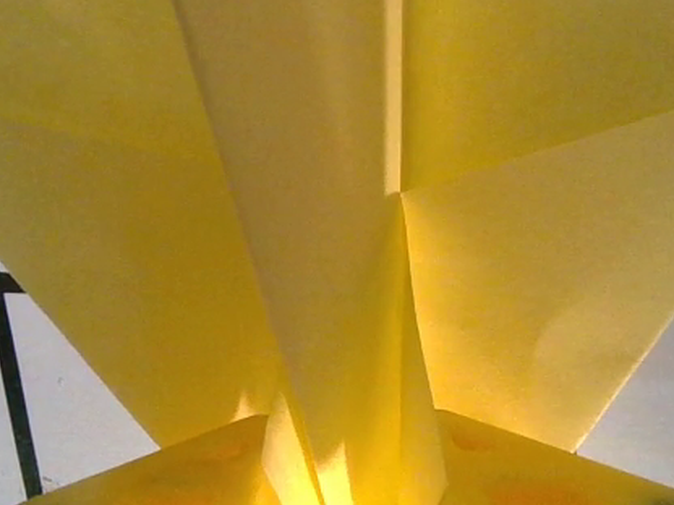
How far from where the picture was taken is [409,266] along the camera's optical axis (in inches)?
3.75

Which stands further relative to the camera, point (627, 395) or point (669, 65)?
point (627, 395)

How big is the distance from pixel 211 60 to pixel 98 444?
0.077m

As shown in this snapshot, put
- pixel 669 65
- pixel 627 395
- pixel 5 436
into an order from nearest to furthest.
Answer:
pixel 669 65 < pixel 627 395 < pixel 5 436

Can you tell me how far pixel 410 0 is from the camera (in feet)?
0.269

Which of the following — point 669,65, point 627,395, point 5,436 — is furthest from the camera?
point 5,436

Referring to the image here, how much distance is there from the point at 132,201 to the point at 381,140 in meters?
0.040

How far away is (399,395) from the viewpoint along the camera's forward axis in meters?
0.100

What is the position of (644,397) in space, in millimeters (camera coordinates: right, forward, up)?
(48, 103, -23)

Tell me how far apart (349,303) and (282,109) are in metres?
0.031

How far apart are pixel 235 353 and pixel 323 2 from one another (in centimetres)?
5.6

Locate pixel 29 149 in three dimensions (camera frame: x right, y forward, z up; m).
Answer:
(-0.048, 0.099, 0.016)

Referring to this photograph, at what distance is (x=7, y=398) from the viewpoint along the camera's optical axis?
123mm

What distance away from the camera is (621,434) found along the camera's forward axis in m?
0.105

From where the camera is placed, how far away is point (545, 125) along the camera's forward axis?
8.6 cm

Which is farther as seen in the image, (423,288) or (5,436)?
(5,436)

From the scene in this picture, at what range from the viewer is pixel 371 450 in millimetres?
101

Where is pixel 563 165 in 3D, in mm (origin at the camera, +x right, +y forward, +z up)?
(31, 88, 12)

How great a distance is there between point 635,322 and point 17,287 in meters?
0.103

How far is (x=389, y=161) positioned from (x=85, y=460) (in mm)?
85

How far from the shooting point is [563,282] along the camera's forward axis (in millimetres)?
94

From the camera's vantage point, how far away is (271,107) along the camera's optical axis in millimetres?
90
